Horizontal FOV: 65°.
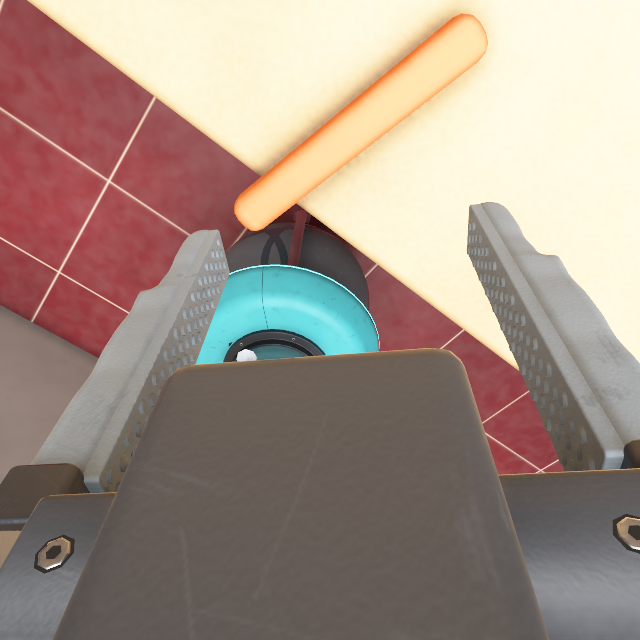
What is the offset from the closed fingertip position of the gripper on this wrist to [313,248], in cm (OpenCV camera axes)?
(-2.0, -10.9, 77.9)

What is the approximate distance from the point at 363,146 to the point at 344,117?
20 mm

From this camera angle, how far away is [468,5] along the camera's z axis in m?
0.274

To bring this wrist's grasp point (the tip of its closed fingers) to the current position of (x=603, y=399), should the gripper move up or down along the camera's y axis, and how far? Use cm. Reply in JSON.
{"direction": "down", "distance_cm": 4.0}

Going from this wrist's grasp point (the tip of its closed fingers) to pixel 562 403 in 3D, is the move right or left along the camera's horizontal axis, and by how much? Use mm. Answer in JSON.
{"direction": "right", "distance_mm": 36}

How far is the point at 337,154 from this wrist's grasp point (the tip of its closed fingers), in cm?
14.9

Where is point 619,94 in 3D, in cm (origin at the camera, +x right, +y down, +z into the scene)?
(17.7, -13.3, 29.5)

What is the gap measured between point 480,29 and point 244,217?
170mm

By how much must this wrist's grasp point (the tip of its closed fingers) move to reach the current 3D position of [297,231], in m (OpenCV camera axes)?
(-0.049, -0.136, 0.753)

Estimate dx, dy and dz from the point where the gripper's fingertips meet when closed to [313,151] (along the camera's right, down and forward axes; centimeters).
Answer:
(-1.2, -7.4, 13.2)

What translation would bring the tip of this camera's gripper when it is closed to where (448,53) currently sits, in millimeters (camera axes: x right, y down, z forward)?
(60, -114, 98)

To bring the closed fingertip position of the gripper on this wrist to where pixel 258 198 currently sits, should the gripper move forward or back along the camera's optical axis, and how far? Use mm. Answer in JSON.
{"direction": "forward", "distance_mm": 150}

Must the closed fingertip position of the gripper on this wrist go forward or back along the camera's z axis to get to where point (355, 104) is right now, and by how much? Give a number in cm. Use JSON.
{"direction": "forward", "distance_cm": 12.0}

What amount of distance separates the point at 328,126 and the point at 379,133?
30 millimetres

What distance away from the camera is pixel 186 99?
308 mm

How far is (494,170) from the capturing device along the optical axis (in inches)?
12.77

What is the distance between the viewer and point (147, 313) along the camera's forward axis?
0.409 ft

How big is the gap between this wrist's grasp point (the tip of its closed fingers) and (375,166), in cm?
17.9

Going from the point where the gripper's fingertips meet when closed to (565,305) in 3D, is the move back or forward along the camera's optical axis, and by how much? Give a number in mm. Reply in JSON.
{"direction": "back", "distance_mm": 60}

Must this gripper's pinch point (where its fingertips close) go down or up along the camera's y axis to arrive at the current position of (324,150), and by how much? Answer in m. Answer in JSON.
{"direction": "up", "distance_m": 0.074}
